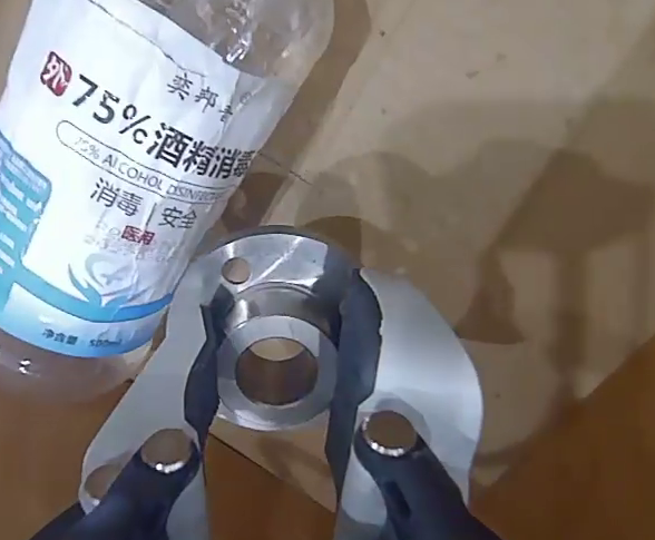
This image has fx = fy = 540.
What's the camera's distance to the big bottle seen at (135, 116)? It may not be in the frame, in which case answer "N/A".

Maybe 11.2 centimetres.

I want to know how far the spot at pixel (471, 311) is from the camera.

17.0 centimetres from the camera.

